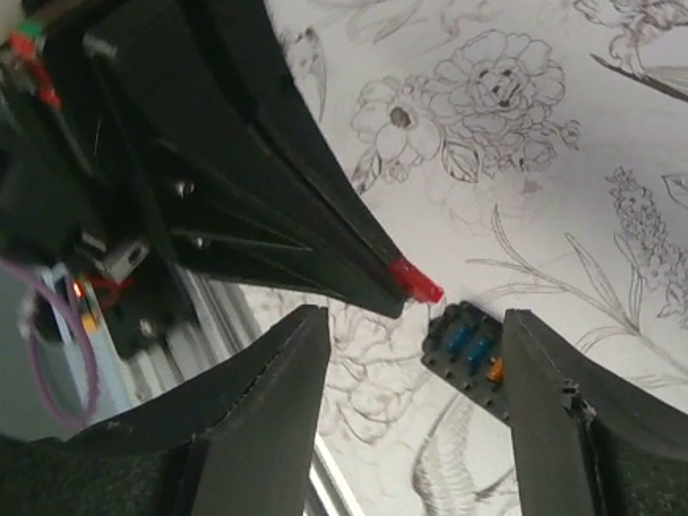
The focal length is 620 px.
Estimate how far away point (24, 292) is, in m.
0.56
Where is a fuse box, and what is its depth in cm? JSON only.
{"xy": [466, 346], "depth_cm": 39.1}
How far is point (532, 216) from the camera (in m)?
0.44
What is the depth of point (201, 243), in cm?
21.2
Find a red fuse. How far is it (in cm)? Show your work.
Location: (418, 286)
Endpoints: (390, 264), (438, 302)
Apparent span = sqrt((438 - 390)**2 + (302 - 264)**2) = 61 px
Real span ~ 2.1 cm
Distance = focal length * real span / apparent span = 620 * 2.1 / 61 = 21.3 cm
